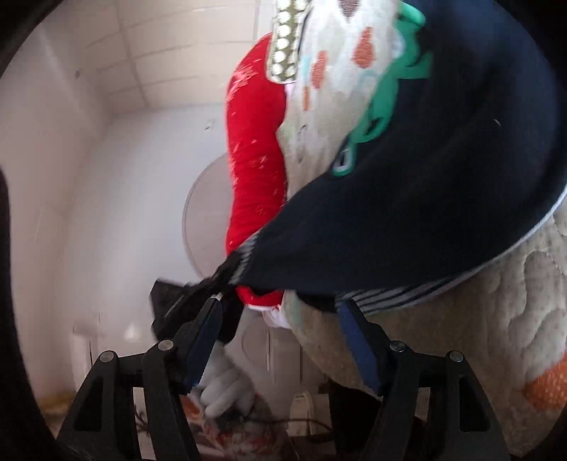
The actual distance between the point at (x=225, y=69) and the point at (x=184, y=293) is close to 91 inches.
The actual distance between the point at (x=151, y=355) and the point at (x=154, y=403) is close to 1 inch.
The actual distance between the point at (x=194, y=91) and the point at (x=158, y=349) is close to 103 inches.
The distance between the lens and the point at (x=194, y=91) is 72 inches.
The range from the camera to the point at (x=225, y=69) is 63 inches.
